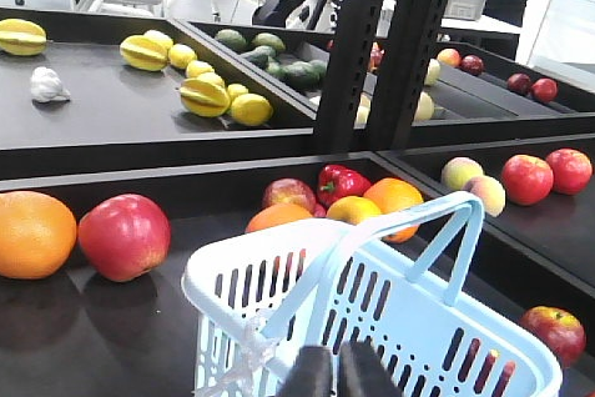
<question>A person stands opposite the camera, facing it. Is 'reach right from the handle' the right advice for getting the red pepper near <338, 181>?</question>
<answer>yes</answer>
<question>Rebuilding this photo as paper cutout layers, should the handle be placed in front of the red pepper near <338, 181>?</question>
<answer>yes</answer>
<question>After mirroring the image horizontally, which of the two has the smaller x coordinate, the red apple or the handle?</question>
<answer>the handle</answer>
<question>After a horizontal flip of the picture, would the red apple sit further to the left or right than the red pepper near <338, 181>?</question>
<answer>right</answer>
<question>If they were matching objects, which would take up fewer pixels in this wrist-camera shot, the red pepper near <338, 181> or the handle?</question>
<answer>the red pepper</answer>
